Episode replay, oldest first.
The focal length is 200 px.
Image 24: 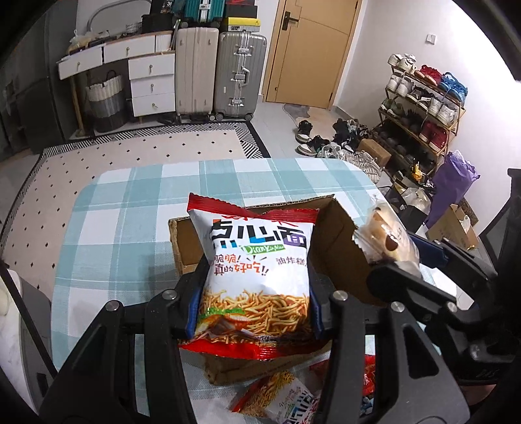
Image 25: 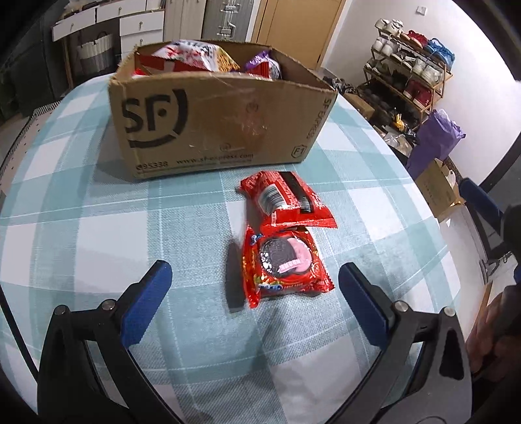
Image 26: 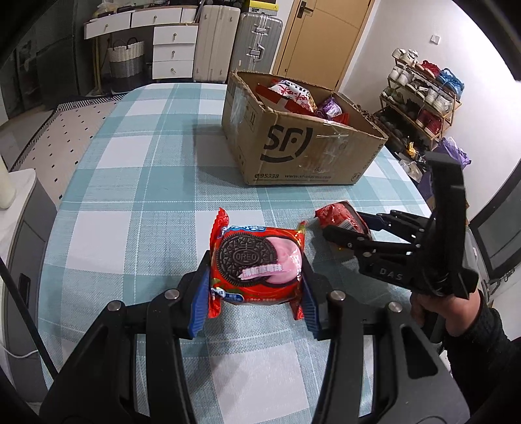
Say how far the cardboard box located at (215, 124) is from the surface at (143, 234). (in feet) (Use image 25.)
About 0.4 ft.
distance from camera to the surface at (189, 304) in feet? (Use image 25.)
It's 0.4 ft away.
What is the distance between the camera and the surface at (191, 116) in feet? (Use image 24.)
I'd say 4.7 ft.
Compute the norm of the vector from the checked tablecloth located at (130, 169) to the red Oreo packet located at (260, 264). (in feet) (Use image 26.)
approx 0.7 ft
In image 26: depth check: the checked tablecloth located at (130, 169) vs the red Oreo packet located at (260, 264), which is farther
The checked tablecloth is more distant.
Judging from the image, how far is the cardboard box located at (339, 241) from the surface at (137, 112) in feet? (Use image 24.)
About 5.4 ft apart.
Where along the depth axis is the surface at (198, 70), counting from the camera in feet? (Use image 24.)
Approximately 3.8 ft.
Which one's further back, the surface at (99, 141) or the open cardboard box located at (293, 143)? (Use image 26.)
The surface at (99, 141) is farther.
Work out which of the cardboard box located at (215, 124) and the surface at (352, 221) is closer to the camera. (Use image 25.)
It's the cardboard box located at (215, 124).
